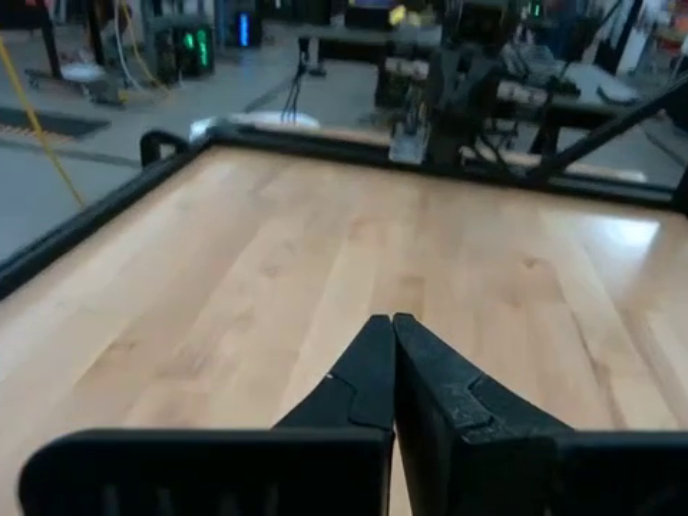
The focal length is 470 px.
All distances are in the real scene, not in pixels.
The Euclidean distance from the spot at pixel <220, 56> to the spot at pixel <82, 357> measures 5.690 meters.
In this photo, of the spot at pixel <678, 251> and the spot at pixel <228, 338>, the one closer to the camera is the spot at pixel <228, 338>.
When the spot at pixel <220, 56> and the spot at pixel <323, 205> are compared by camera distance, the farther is the spot at pixel <220, 56>.
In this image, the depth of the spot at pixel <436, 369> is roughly 0.077 meters.
